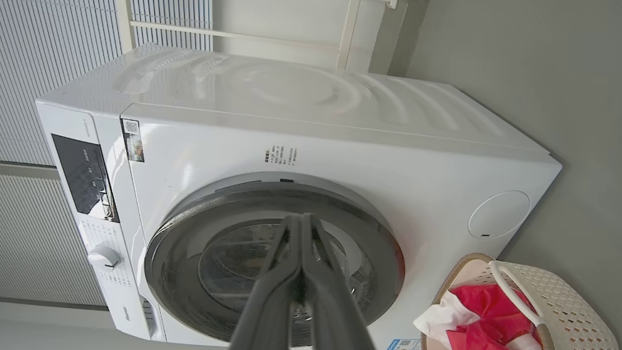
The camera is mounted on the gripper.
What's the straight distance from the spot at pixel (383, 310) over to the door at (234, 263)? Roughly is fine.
roughly 31 cm
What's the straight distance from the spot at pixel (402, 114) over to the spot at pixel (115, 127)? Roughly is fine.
roughly 49 cm
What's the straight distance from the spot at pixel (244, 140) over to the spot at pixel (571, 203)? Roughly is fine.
roughly 55 cm
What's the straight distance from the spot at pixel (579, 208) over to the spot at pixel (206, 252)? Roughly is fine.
roughly 64 cm
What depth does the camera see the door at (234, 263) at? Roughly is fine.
roughly 59 cm
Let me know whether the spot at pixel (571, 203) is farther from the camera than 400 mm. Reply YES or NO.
YES
